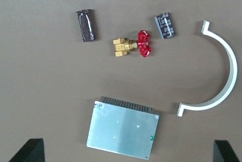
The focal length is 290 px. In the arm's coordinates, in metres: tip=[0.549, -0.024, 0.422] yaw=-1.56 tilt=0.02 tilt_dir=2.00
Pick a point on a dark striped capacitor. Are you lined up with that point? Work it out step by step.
Dark striped capacitor: at (166, 24)
Where the gripper would land: (145, 57)
Error right in the picture ≈ 0.043 m
Error up in the picture ≈ 0.067 m
Picture right, in the arm's axes = (cos(yaw), sin(yaw)) = (cos(-1.56), sin(-1.56)) = (0.011, -1.000)
Picture up, in the arm's axes = (-sin(yaw), cos(yaw)) = (1.000, 0.011)
Move = error right · picture right + error up · picture up = 0.043 · (0.011, -1.000) + 0.067 · (1.000, 0.011) = (0.067, -0.042) m
Target = tip + move = (0.549, -0.024) + (0.067, -0.042) = (0.616, -0.066) m
Distance to move = √(0.067² + (-0.042)²) = 0.079 m
Lined up (within 0.02 m)? 0.079 ≥ 0.02, so no
